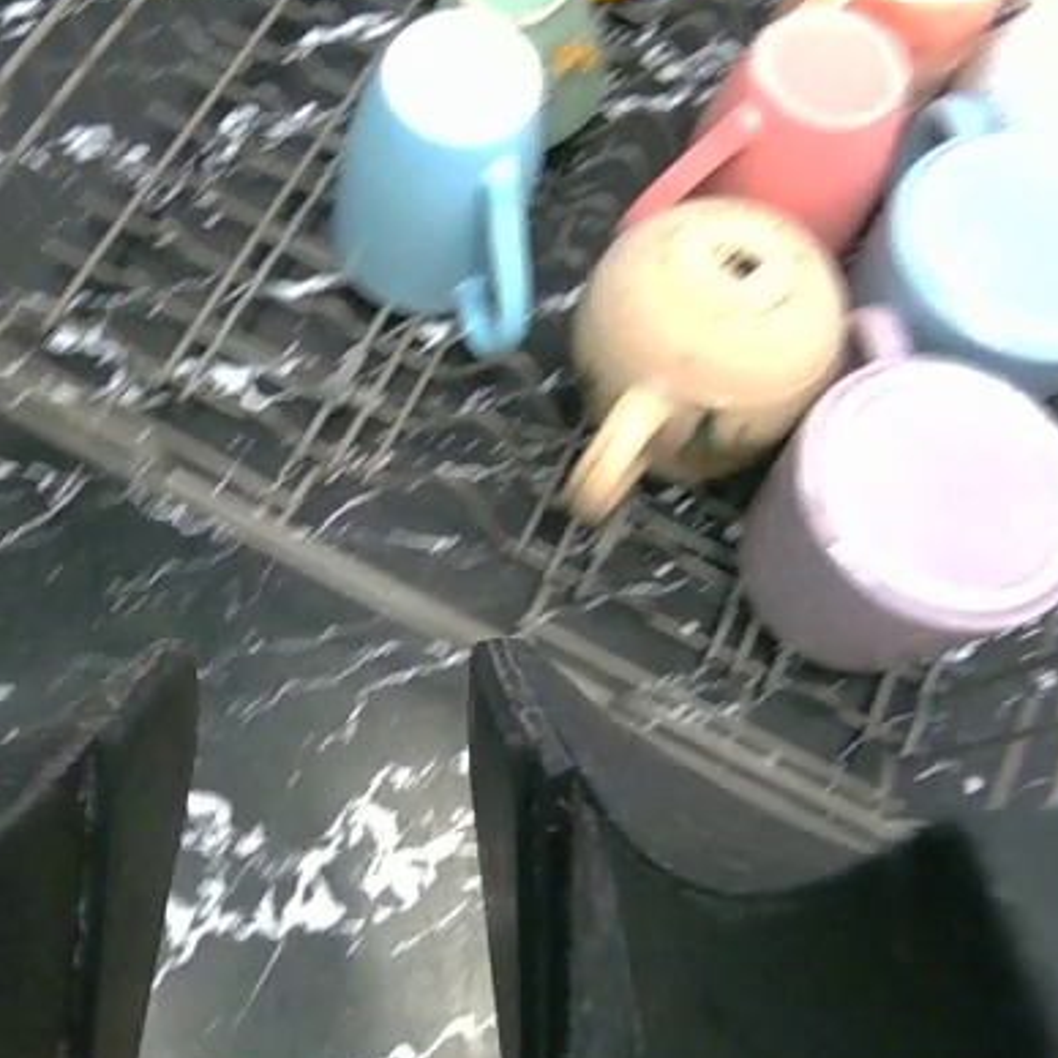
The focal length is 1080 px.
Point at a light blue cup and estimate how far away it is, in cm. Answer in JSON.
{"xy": [440, 156], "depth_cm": 38.6}
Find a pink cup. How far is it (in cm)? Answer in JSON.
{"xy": [925, 514], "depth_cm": 35.6}
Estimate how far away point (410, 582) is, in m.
0.44
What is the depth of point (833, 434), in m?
0.37
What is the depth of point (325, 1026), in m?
0.39
